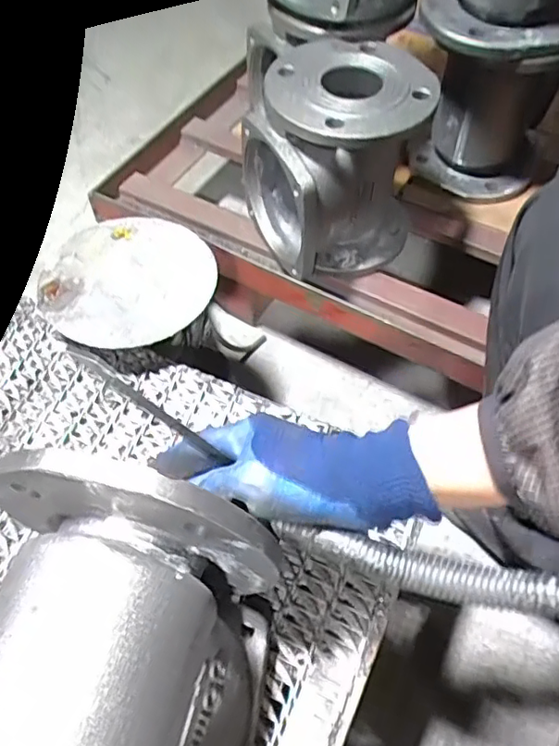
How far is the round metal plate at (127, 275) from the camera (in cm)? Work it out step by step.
Endpoints: (38, 283), (217, 283)
Real span ≈ 17.2 cm
Span in pixels = 217 − 38 = 179 px
Focal length ≈ 590 px
Depth = focal length × real span ÷ span in pixels = 590 × 17.2 ÷ 179 = 56.7 cm
